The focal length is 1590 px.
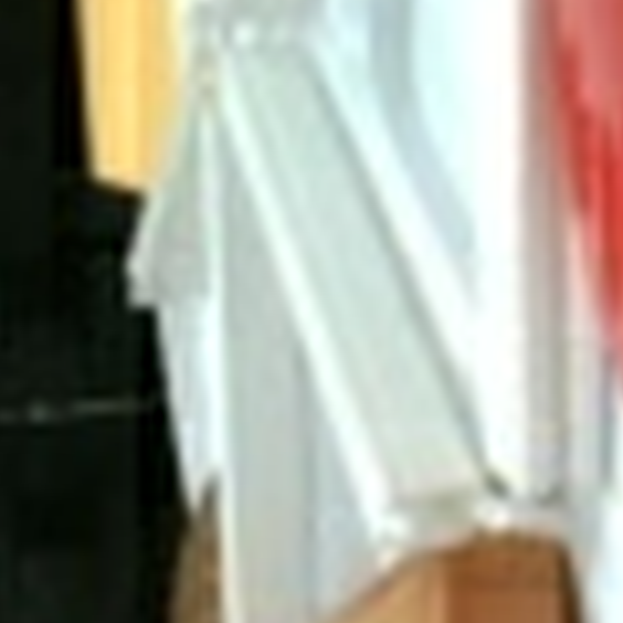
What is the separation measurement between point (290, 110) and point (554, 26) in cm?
6.4

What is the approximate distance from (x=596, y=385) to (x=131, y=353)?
0.55 m

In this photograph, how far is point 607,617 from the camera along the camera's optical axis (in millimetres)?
142

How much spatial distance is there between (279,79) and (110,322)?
1.604 ft

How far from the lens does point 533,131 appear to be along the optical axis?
13.4cm

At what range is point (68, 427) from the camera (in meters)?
0.69

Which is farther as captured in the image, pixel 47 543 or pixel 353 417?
pixel 47 543

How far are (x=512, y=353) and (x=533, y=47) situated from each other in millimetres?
26

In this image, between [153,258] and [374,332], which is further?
[153,258]

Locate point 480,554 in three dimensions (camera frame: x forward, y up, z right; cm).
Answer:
(14.9, -2.3, 1.6)

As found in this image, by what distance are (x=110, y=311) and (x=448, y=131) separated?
510 millimetres

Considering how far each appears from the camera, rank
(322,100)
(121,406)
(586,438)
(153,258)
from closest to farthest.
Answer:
(586,438)
(322,100)
(153,258)
(121,406)

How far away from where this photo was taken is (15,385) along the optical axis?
677 mm

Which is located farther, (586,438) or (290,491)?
(290,491)

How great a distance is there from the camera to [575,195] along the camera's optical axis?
12.4 cm

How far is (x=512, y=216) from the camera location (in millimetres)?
136

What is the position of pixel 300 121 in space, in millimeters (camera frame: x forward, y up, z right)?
(189, 22, -1)

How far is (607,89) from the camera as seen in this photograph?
0.11 m

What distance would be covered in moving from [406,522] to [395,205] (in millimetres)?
44

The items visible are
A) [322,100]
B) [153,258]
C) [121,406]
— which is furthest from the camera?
[121,406]

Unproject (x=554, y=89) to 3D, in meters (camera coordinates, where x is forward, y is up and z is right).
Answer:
(0.133, 0.018, 0.020)

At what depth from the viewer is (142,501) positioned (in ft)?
2.28

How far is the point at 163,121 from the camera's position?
311 mm
